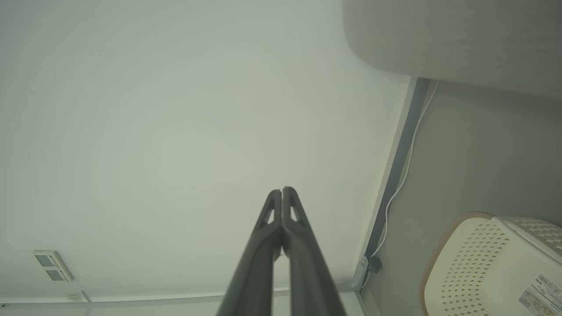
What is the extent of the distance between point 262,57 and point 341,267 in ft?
3.09

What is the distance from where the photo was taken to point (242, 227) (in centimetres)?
82.3

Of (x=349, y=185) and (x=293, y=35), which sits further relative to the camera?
(x=349, y=185)

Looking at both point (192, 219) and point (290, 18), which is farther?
point (192, 219)

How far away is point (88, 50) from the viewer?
497 mm

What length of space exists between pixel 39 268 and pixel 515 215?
1492 millimetres

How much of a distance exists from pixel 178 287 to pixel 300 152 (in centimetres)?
79.7

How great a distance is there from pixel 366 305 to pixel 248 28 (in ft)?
3.80

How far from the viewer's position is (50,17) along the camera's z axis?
1.484ft

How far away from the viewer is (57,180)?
0.64 metres

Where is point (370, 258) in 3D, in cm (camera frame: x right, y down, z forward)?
(40.4, 37.7, 96.4)

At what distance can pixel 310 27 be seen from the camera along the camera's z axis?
544 mm

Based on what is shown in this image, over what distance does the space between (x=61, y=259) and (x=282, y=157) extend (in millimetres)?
921

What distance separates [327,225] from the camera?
2.881 feet

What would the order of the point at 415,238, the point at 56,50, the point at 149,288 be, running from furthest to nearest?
the point at 149,288 > the point at 415,238 > the point at 56,50

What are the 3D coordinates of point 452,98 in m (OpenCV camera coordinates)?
(0.456, -0.203, 0.561)

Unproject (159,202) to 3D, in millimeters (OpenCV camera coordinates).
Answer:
(-406, 95, 725)

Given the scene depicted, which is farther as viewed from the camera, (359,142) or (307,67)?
(359,142)

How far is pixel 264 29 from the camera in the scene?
0.53 m

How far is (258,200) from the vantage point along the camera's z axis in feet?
2.54

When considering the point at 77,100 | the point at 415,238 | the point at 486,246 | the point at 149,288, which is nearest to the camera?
the point at 486,246

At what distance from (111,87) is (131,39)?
13.3 cm

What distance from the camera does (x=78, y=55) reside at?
0.50m
